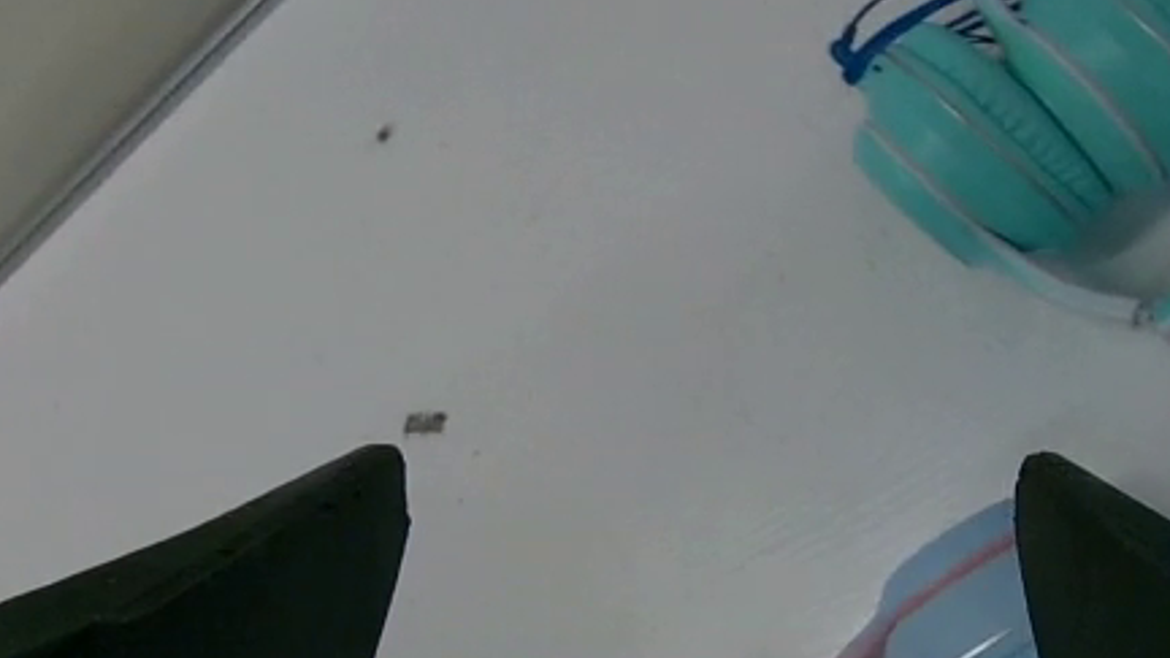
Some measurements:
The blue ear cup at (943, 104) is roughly 3.8 cm across.
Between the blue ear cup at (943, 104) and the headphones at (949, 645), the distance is 16.0 cm.
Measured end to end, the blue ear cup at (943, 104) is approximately 8.3 cm.
